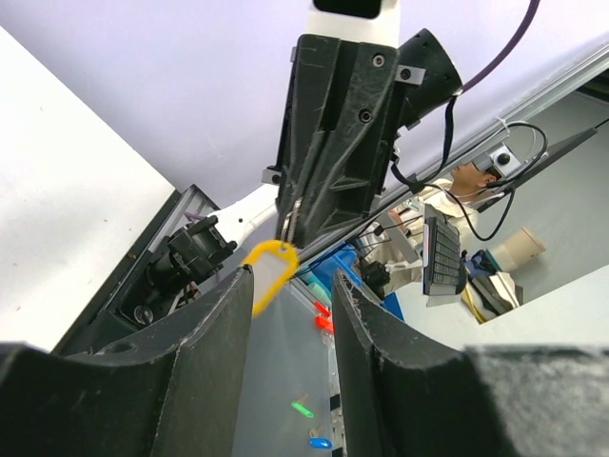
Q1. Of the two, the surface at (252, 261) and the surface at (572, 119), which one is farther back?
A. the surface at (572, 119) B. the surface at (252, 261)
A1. A

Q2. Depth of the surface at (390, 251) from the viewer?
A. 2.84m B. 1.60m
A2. B

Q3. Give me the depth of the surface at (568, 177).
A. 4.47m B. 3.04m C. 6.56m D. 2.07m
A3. B

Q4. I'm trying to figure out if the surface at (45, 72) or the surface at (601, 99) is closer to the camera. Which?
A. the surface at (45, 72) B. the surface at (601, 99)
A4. A

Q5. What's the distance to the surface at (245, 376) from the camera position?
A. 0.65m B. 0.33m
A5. A

